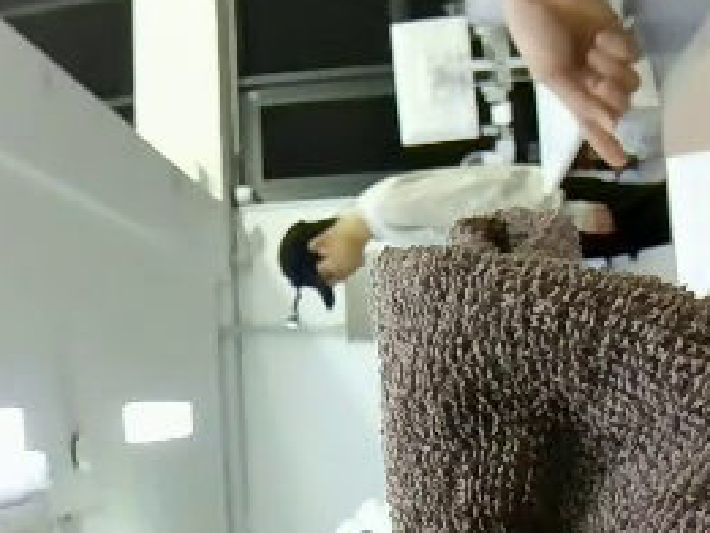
Guess how far the spot at (501, 104) is from the lens. Measure in feet.
16.4
Can you estimate how far the spot at (548, 357) is from the spot at (39, 278)? Measure in feet.
11.5
Give the depth of the spot at (548, 357) relative to the camera. Measure in feet.
0.4
Note to self: check how much farther the spot at (194, 47) is from the camera than the spot at (39, 278). Measure in feet.
5.5
